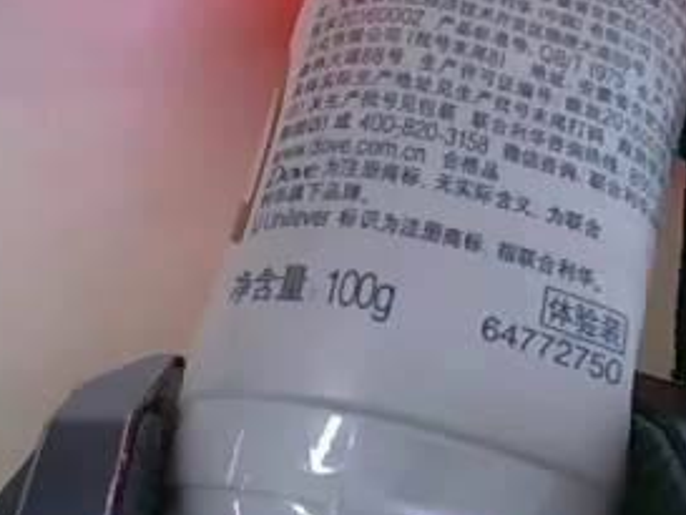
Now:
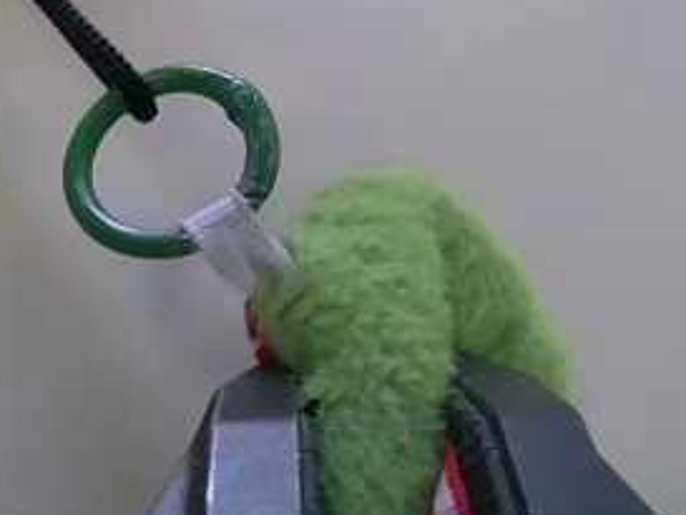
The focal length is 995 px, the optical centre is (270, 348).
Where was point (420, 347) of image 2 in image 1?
moved
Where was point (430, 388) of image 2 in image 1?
moved
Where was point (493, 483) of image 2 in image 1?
on the gripper
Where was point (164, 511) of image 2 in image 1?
on the gripper
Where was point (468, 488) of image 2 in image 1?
on the gripper
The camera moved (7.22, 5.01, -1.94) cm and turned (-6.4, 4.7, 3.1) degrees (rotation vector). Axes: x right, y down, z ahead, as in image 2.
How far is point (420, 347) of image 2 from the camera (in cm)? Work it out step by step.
Match in image 1: it moved, so can't triangulate
Estimated depth ≈ 8.2 cm
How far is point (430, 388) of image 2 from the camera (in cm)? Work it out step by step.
Match in image 1: it moved, so can't triangulate
Estimated depth ≈ 8.0 cm
